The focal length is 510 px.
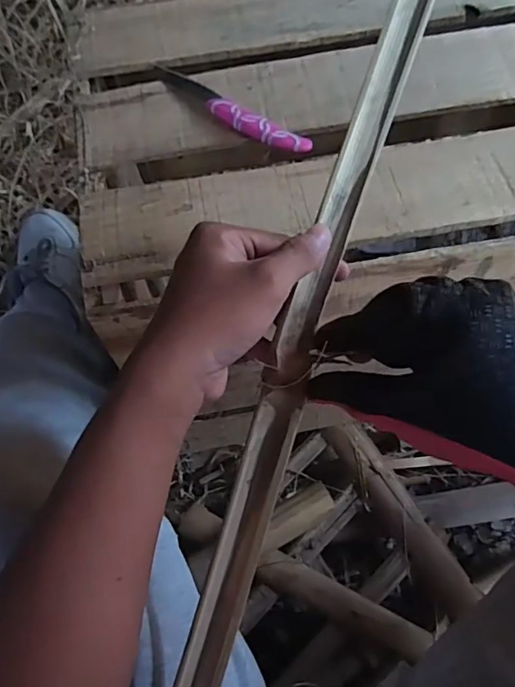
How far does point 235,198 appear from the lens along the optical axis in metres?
0.437

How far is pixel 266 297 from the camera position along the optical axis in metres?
0.282

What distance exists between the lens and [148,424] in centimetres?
26.5

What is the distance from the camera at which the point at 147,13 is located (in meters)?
0.562

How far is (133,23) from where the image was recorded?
552 mm

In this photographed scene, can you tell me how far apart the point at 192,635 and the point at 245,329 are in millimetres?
193

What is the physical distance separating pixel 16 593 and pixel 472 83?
531mm

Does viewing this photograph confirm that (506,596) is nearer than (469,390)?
No

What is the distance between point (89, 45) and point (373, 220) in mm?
331

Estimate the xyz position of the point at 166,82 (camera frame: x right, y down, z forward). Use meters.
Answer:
(-0.081, -0.230, 0.513)

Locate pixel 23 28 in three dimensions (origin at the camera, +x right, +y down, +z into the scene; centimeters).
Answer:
(-37.6, -49.6, 93.9)

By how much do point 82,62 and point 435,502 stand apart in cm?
64.6

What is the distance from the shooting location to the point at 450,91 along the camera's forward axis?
485mm

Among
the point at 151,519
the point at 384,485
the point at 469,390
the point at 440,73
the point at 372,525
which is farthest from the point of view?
the point at 372,525

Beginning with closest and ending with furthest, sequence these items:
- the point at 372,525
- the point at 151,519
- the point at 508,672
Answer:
the point at 151,519, the point at 508,672, the point at 372,525

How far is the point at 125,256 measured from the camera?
413 mm

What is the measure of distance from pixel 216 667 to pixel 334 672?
14.80 inches

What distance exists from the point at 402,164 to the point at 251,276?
9.15 inches

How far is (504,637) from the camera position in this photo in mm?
391

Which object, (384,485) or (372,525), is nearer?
(384,485)

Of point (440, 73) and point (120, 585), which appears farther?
point (440, 73)

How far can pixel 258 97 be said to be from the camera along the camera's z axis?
1.616 ft

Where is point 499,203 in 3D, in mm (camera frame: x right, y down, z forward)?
(192, -105, 417)
